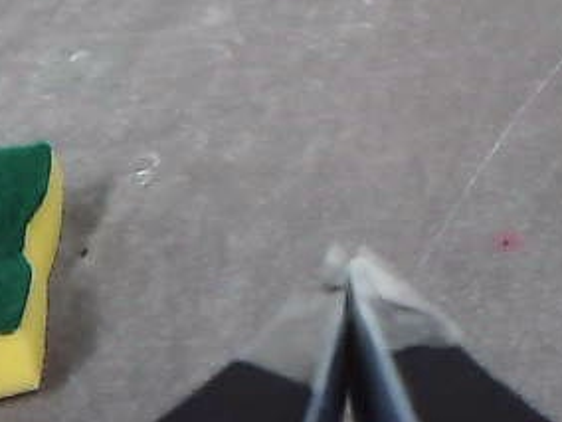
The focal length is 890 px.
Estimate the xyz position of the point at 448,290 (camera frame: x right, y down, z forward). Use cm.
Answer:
(5.5, 2.6, 29.5)

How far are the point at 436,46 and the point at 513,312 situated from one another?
0.560 feet

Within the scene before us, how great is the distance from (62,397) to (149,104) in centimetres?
16.9

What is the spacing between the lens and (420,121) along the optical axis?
0.37m

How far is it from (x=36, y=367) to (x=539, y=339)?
0.16 m

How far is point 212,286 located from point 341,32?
17.6 cm

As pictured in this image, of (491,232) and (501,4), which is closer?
(491,232)

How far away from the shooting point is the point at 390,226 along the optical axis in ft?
1.06

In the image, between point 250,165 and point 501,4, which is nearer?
point 250,165

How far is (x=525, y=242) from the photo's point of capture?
0.994 ft

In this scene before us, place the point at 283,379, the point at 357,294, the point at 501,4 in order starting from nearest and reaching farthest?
the point at 283,379
the point at 357,294
the point at 501,4

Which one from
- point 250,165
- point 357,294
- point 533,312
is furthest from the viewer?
point 250,165

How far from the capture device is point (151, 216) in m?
0.36

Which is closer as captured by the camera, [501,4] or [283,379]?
[283,379]

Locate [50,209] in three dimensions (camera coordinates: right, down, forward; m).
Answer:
(-0.086, -0.001, 0.346)

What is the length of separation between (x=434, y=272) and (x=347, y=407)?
18.6cm

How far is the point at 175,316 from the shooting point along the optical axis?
0.32m

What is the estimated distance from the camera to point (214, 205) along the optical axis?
35.7 centimetres

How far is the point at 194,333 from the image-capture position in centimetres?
30.6

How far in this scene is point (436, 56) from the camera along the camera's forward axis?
407mm

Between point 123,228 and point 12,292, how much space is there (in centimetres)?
6.8

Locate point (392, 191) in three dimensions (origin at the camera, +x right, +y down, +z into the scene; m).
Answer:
(0.043, -0.007, 0.340)

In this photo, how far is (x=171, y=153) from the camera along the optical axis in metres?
0.39
